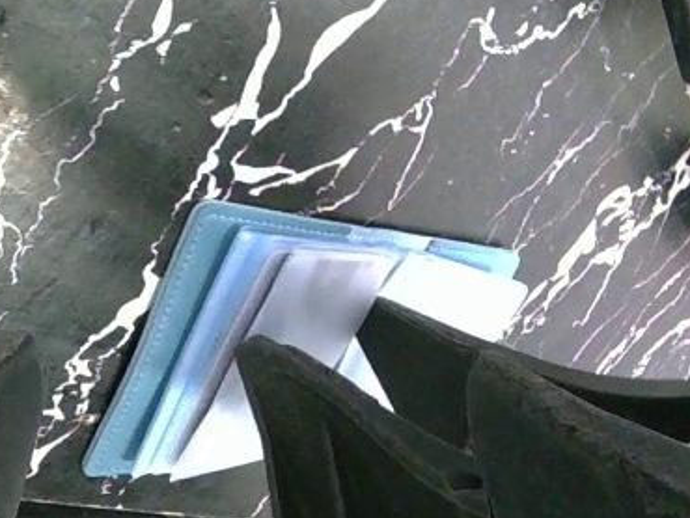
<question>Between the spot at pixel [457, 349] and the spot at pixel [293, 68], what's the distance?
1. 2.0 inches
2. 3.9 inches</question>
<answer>2</answer>
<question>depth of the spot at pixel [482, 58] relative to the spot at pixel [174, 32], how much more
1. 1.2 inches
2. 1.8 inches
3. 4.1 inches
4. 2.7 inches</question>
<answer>4</answer>
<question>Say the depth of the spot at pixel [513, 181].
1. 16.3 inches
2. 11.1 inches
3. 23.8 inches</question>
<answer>2</answer>
